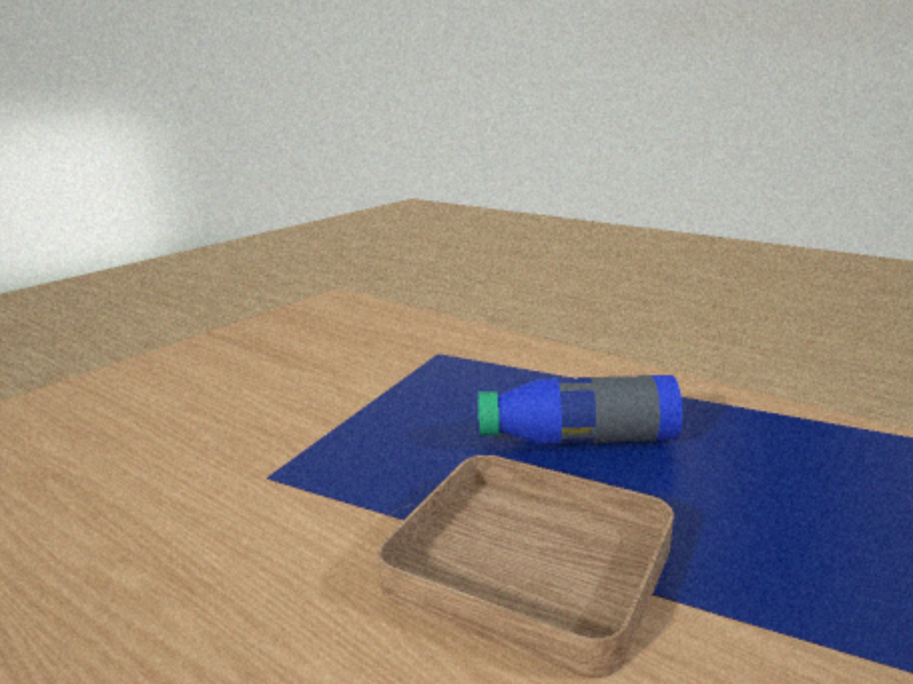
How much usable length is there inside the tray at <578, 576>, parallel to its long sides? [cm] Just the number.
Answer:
12
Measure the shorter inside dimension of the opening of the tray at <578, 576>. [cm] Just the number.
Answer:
11
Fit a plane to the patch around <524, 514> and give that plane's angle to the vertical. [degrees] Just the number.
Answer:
90
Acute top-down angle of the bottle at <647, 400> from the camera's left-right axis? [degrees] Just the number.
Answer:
2
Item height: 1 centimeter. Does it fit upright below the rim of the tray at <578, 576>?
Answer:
yes
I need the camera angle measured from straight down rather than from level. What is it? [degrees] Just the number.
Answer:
68
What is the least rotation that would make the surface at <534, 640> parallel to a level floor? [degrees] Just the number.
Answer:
90
